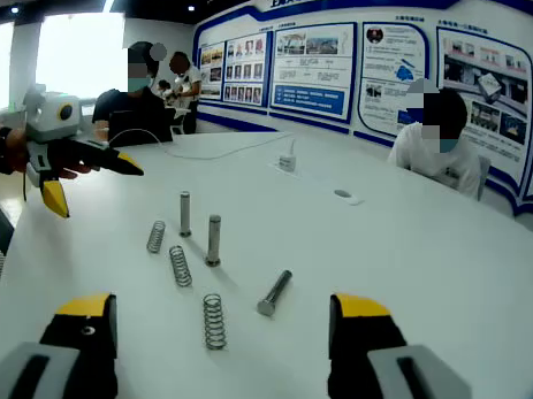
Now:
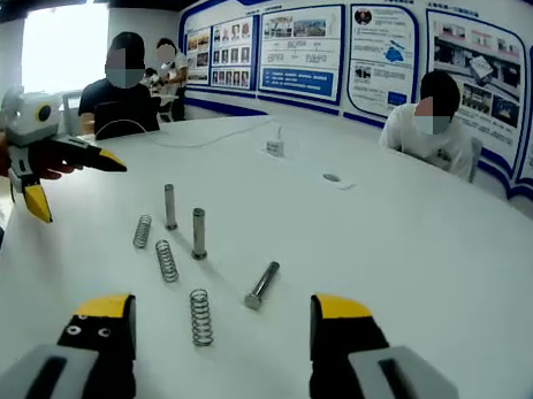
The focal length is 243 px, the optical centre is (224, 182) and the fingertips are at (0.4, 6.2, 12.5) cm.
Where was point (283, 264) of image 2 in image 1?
[295, 273]
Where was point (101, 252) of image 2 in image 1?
[114, 254]
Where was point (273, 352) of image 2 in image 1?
[284, 357]
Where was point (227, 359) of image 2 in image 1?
[238, 363]
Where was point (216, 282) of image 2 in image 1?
[229, 288]
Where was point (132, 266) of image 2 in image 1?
[145, 269]
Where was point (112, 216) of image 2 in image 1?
[126, 220]
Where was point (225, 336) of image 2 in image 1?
[237, 340]
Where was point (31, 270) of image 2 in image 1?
[41, 268]
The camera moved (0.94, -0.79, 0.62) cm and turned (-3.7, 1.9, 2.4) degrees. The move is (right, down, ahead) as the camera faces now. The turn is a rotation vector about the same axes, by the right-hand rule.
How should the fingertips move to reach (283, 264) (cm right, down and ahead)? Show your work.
In image 1: (295, 273)
Lens distortion: too large to triangulate
Depth by eye: about 24.9 cm
Right of the camera: about 6.5 cm
Down from the camera: about 8.9 cm
From the fingertips = (right, down, depth) - fingertips = (6.5, 8.9, 24.9) - (0.4, 6.2, 12.5) = (6.1, 2.7, 12.4) cm
If I closed now, would that point be between the fingertips? no
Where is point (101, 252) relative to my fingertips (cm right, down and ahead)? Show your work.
In image 1: (114, 254)
Lens distortion: too large to triangulate
Depth by eye: about 24.6 cm
Right of the camera: about -14.1 cm
Down from the camera: about 8.0 cm
From the fingertips = (right, down, depth) - fingertips = (-14.1, 8.0, 24.6) - (0.4, 6.2, 12.5) = (-14.5, 1.8, 12.1) cm
If I closed now, would that point be between the fingertips? no
